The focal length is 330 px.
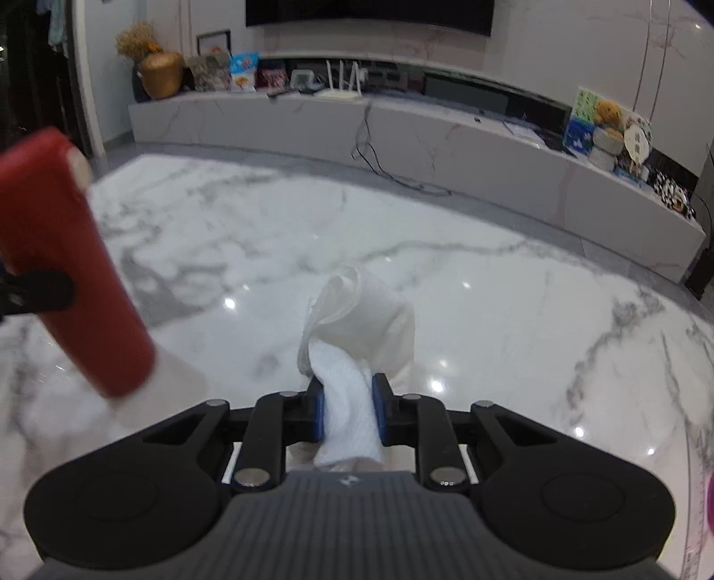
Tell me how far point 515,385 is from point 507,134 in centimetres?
116.4

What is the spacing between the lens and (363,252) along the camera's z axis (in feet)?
1.00

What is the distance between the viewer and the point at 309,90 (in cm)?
129.4

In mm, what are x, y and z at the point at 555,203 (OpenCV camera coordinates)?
(791, -377, 1082)

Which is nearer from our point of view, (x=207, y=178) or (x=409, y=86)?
(x=207, y=178)

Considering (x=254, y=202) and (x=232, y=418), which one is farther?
(x=254, y=202)

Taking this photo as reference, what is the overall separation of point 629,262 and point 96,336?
159.1 centimetres

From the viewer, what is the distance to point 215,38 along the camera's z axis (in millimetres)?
1343

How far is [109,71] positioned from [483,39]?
2266mm

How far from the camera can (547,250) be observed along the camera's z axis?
1.088 ft

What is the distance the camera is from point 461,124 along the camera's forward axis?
3.479 feet

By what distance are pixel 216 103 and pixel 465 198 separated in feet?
4.26

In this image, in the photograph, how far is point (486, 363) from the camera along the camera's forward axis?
0.22 m

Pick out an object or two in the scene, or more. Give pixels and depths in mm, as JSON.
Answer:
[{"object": "white cloth", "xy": [362, 330], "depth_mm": 135}, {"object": "red container", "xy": [67, 263], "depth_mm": 118}]

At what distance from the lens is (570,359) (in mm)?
224

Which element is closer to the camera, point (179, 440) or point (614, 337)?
point (179, 440)

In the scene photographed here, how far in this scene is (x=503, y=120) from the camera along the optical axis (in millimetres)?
1174

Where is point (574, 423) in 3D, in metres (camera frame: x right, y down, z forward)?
(0.156, 0.086, 0.185)
